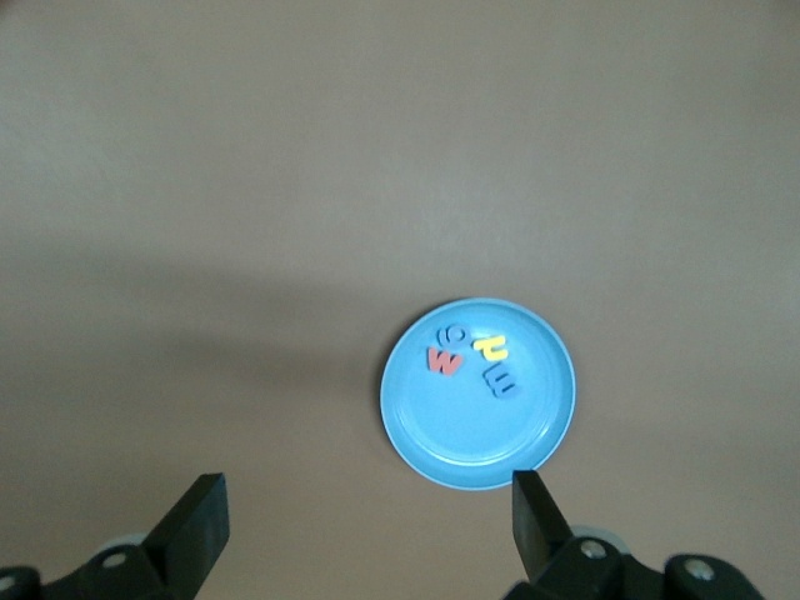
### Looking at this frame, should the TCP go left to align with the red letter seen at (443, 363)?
no

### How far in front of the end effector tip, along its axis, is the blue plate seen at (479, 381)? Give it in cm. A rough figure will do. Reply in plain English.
The fingertips would come level with the blue plate seen at (479, 381) after a forward move of 33 centimeters.

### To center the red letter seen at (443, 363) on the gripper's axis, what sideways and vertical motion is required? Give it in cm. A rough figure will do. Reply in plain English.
To center the red letter seen at (443, 363) on the tool axis, the gripper moves 5 centimeters right and 4 centimeters down.

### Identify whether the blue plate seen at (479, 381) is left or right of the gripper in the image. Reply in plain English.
To reach the blue plate seen at (479, 381), the hand has to go right.

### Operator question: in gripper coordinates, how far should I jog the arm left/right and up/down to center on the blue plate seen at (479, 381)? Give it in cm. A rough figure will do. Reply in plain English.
To line the gripper up with the blue plate seen at (479, 381) in its own frame, it should move 9 centimeters right and 6 centimeters down.

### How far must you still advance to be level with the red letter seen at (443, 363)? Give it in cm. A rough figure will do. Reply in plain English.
The red letter seen at (443, 363) lies ahead of the gripper tips, along the gripper axis, by 32 centimeters.

